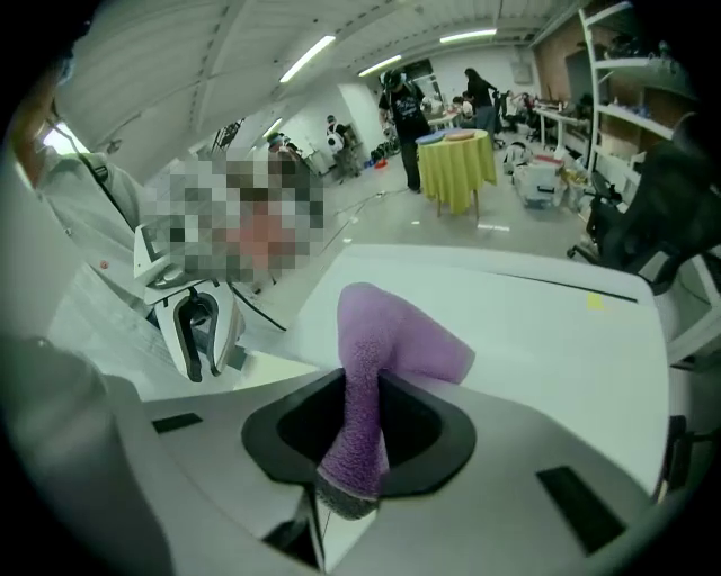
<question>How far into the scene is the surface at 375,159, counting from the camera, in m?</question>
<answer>4.04 m.</answer>
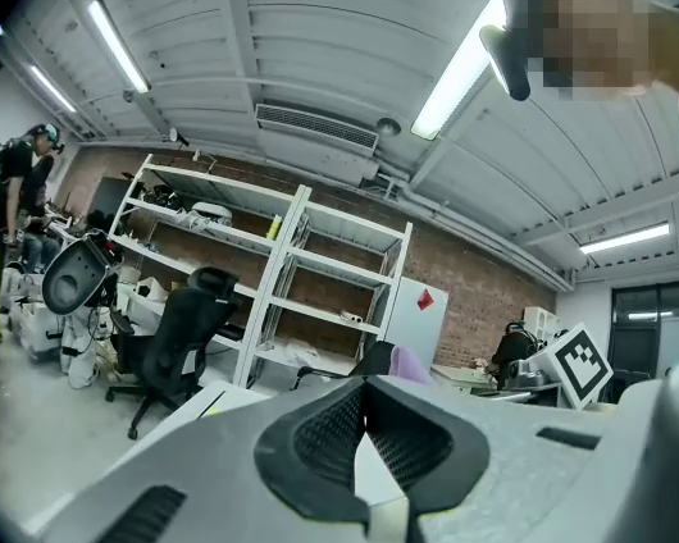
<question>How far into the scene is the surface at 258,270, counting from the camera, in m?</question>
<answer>2.18 m.</answer>
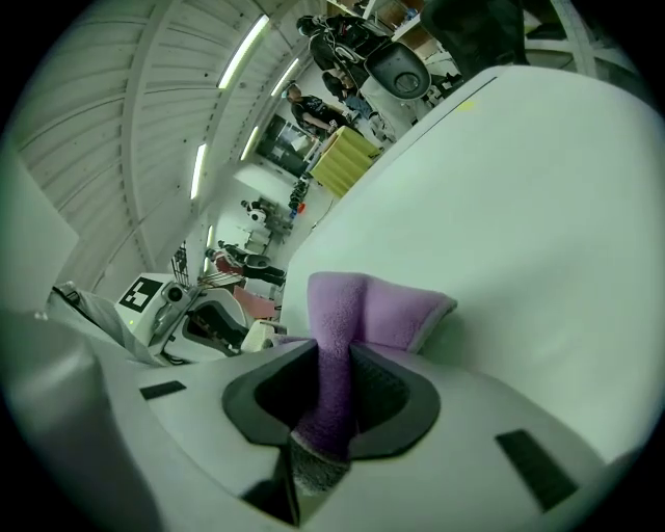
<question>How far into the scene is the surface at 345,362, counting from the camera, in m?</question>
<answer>0.09 m.</answer>
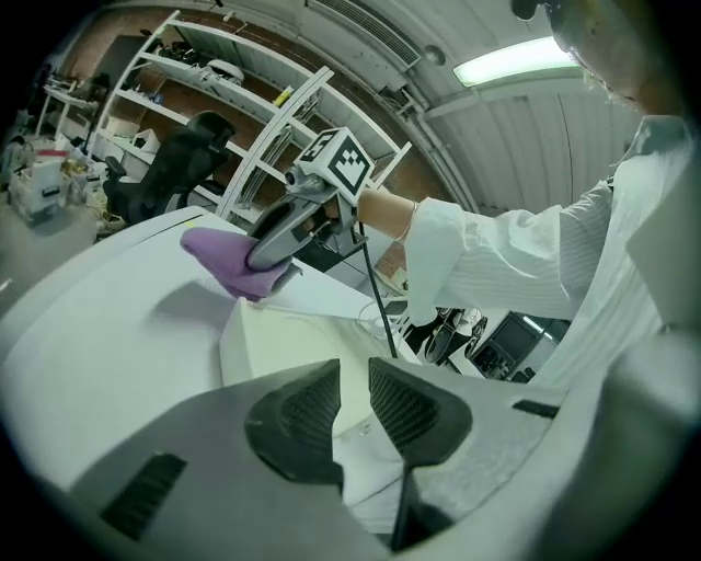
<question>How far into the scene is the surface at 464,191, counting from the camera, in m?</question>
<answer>2.04 m.</answer>
